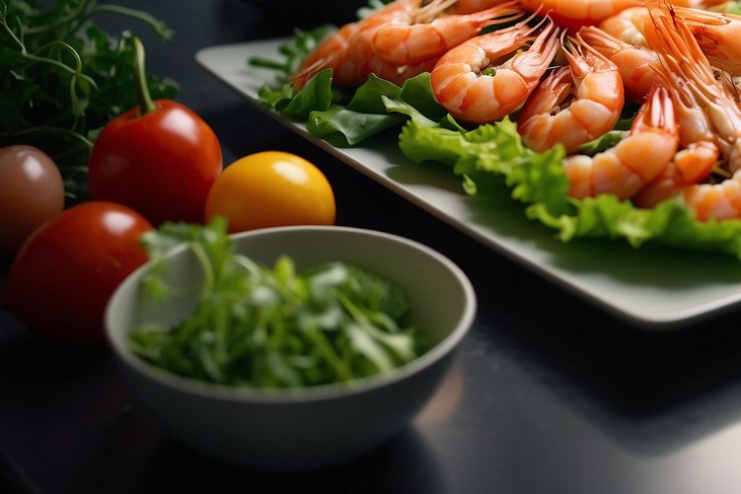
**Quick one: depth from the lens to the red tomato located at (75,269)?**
750 mm

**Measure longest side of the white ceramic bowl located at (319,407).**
120 mm

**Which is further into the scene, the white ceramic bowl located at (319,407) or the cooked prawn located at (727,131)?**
The cooked prawn

